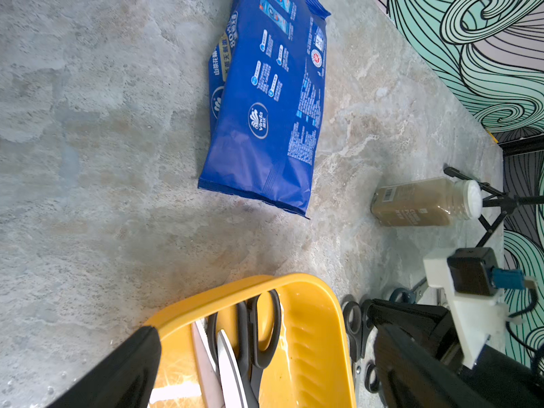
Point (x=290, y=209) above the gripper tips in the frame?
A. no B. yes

B. yes

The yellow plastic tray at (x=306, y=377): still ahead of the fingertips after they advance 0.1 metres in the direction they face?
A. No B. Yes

A. No

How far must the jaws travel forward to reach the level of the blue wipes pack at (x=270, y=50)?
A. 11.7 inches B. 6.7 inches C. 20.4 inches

B. 6.7 inches

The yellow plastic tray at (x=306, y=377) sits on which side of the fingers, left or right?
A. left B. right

B. right

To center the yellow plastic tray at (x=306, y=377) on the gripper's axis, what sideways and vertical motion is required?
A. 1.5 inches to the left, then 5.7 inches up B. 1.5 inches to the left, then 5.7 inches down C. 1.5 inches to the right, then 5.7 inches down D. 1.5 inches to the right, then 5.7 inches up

C. 1.5 inches to the right, then 5.7 inches down

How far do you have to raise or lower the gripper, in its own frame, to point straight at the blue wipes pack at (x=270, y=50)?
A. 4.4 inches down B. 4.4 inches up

B. 4.4 inches up

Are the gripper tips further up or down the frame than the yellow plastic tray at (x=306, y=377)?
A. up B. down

A. up

